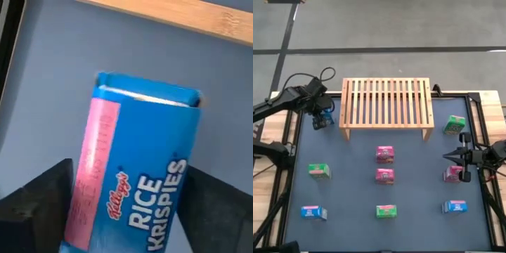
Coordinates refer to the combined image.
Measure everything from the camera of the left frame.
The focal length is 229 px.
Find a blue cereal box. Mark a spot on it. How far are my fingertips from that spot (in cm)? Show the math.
Where the fingertips would meet: pixel (121, 168), depth ≈ 11.0 cm
Blue cereal box: pixel (144, 176), depth ≈ 7.6 cm
Forward = object depth - fingertip depth = 7.6 - 11.0 = -3.4 cm
Right of the fingertips ≈ 0.5 cm
Down from the fingertips ≈ -0.3 cm
Total distance = sqrt(forward^2 + right^2 + down^2) = sqrt((-3.4)^2 + 0.5^2 + (-0.3)^2) = 3.4 cm
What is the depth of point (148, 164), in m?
0.07
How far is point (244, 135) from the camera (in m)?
0.19
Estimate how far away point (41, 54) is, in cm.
22.1
